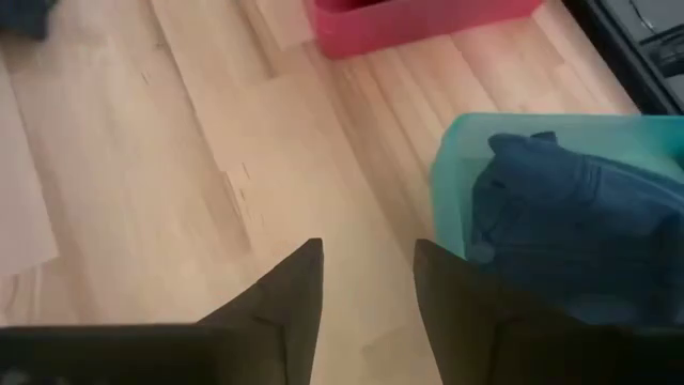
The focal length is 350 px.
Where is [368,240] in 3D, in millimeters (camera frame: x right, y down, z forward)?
(23, 37, 287)

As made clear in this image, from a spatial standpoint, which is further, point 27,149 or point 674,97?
point 674,97

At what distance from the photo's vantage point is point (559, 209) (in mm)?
201

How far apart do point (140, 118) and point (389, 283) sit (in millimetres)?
256

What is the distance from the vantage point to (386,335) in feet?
0.882

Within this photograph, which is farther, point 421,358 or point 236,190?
point 236,190

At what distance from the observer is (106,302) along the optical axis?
0.863 feet

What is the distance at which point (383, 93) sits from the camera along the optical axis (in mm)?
322

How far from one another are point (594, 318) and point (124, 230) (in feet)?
1.099

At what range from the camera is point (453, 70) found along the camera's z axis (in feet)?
1.093

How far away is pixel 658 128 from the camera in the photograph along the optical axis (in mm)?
272

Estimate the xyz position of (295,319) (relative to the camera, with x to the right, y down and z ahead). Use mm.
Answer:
(-8, 22, 63)

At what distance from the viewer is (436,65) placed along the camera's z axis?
1.094 ft

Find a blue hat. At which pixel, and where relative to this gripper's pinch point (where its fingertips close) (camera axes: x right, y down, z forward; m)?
(566, 214), offset (0.124, -0.007, 0.095)

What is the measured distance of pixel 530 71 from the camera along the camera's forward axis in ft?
1.112

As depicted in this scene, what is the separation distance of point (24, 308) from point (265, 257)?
7.19 inches

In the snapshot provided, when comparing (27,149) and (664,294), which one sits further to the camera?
(27,149)

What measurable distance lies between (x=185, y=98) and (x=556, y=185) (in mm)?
296
